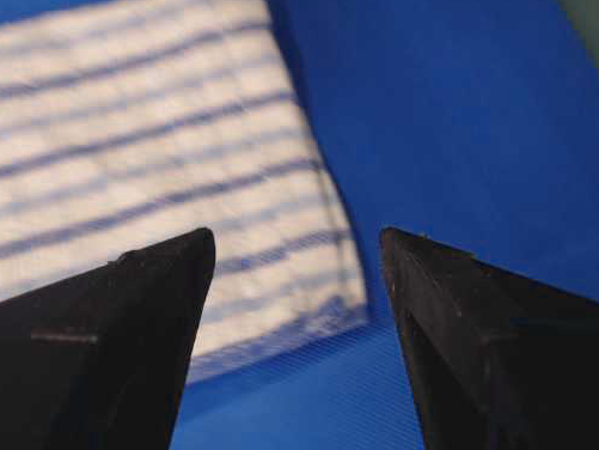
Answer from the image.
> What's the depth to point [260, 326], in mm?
Roughly 261 mm.
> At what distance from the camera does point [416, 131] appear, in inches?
Roughly 11.3 in.
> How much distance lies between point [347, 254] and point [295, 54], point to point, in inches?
Roughly 3.2 in.
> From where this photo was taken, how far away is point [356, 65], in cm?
Roughly 29.5 cm.
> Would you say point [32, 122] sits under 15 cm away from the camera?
No.
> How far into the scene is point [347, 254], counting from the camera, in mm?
Roughly 269 mm.
